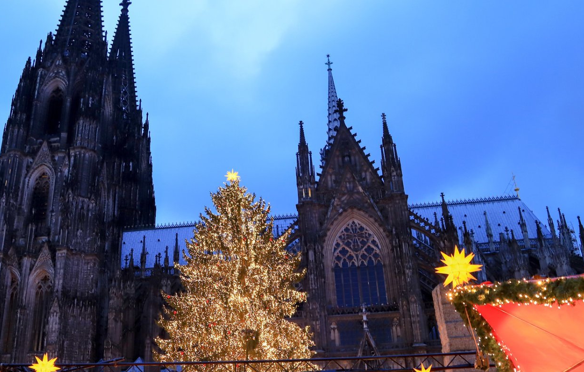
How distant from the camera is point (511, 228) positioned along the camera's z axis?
3806 centimetres

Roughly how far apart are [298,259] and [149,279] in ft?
64.1

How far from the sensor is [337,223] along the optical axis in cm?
3062

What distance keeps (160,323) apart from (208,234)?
9.61ft

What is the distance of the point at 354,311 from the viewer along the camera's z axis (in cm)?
2874

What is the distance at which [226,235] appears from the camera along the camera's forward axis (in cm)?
1636

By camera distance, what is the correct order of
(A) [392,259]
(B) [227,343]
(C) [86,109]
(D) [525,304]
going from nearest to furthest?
(D) [525,304] → (B) [227,343] → (A) [392,259] → (C) [86,109]

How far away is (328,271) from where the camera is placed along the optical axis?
2968cm

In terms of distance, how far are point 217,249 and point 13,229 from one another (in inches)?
944

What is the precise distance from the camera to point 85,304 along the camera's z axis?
32097mm

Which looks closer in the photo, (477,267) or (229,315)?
(477,267)

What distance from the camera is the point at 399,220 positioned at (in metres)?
29.9

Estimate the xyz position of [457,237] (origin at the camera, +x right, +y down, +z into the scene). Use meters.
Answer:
(8.09, 2.55, 29.41)

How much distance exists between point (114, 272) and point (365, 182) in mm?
15587

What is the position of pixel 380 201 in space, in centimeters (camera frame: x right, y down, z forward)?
(456, 83, 3090)

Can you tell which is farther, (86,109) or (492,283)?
(86,109)

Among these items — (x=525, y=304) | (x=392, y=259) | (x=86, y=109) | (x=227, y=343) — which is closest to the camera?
(x=525, y=304)

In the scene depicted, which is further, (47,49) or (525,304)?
(47,49)

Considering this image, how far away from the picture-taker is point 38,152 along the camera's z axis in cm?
3722

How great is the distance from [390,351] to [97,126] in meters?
23.5

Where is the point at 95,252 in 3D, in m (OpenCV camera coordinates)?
(-11.71, 3.95, 33.75)

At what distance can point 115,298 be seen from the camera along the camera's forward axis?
32.7 metres

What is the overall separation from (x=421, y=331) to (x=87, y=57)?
30.2 m
